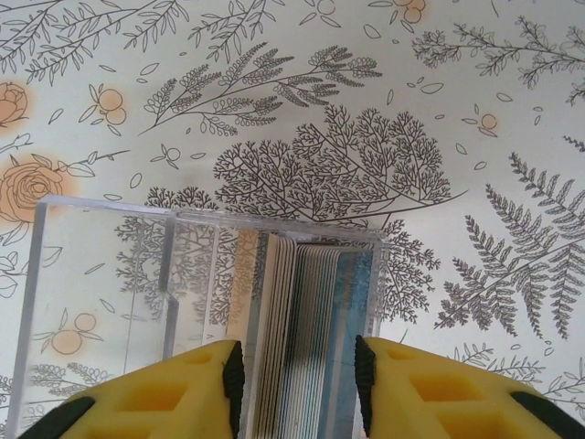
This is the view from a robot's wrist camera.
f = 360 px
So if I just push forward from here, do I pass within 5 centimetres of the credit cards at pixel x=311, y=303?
Yes.

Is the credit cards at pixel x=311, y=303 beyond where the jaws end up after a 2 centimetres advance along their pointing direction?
Yes.

